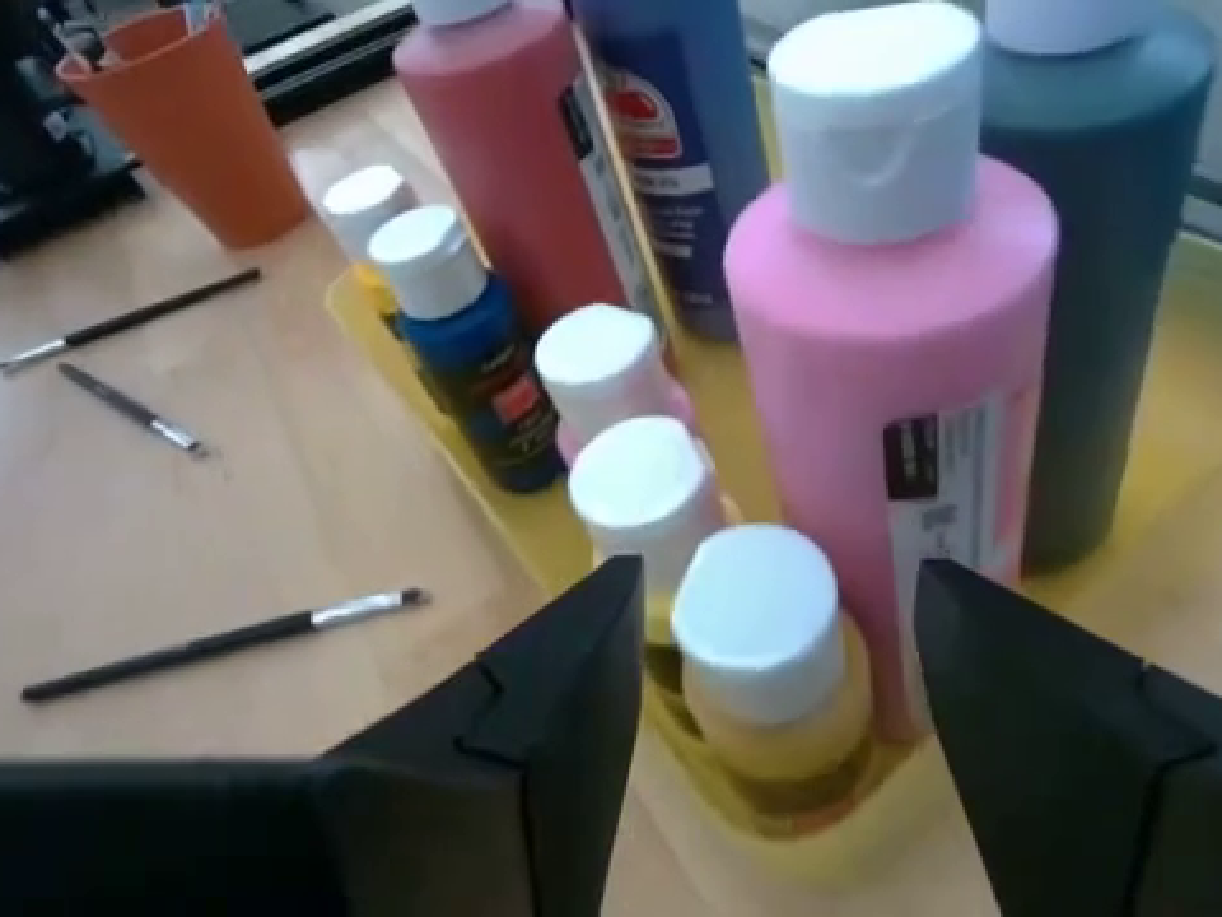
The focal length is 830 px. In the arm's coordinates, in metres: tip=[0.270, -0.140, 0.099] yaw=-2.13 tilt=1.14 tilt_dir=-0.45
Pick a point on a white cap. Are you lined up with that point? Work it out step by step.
White cap: at (871, 67)
Going straight down, the gripper lands at: (843, 783)
Error right in the image ≈ 0.020 m
Error up in the image ≈ 0.041 m
Image right, in the arm's axes = (cos(yaw), sin(yaw)) = (cos(-2.13), sin(-2.13)) = (-0.531, -0.848)
Image up, in the arm's axes = (-sin(yaw), cos(yaw)) = (0.848, -0.531)
Move = error right × image right + error up × image up = 0.020 × (-0.531, -0.848) + 0.041 × (0.848, -0.531) = (0.024, -0.039) m
New position = tip + move = (0.270, -0.140) + (0.024, -0.039) = (0.294, -0.179) m
Distance to move = √(0.024² + (-0.039)²) = 0.046 m
Lined up (within 0.02 m)? 0.046 ≥ 0.02, so no
